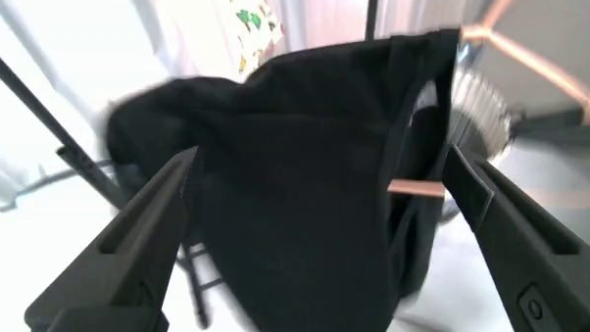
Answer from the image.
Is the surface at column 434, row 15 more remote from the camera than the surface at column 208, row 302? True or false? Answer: True.
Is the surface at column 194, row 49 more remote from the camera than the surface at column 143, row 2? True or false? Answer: True.
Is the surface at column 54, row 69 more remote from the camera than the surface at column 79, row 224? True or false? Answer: False.
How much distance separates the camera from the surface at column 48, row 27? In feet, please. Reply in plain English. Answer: Roughly 3.6ft from the viewpoint.
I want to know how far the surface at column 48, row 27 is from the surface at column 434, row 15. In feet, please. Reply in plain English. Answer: That's roughly 5.9ft.
